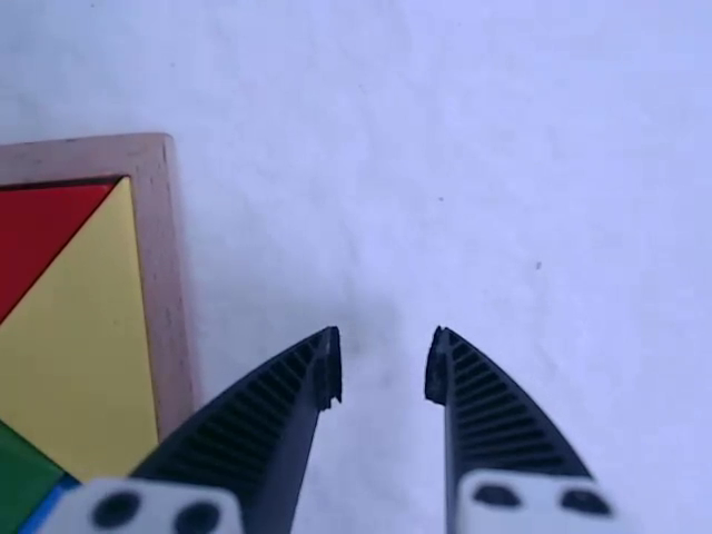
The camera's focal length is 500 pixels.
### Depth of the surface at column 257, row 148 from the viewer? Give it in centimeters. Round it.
approximately 13 cm

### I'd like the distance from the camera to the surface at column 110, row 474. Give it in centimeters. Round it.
approximately 13 cm

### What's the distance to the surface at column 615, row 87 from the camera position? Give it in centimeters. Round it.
approximately 13 cm

